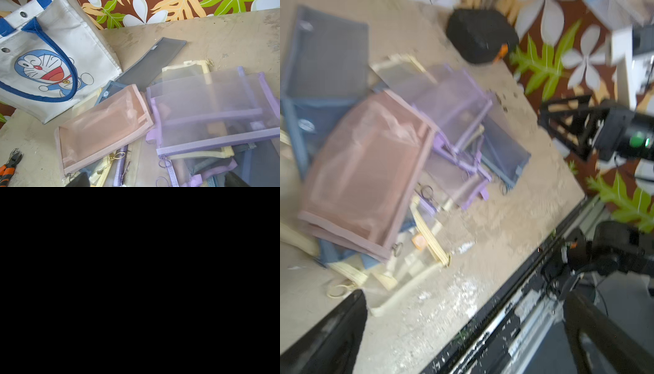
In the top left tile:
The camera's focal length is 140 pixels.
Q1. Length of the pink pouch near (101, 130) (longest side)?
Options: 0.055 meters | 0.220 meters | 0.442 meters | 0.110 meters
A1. 0.220 meters

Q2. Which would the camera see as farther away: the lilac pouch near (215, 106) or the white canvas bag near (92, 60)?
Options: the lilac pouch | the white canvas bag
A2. the white canvas bag

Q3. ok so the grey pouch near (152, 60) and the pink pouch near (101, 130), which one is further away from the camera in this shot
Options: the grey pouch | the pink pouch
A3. the grey pouch

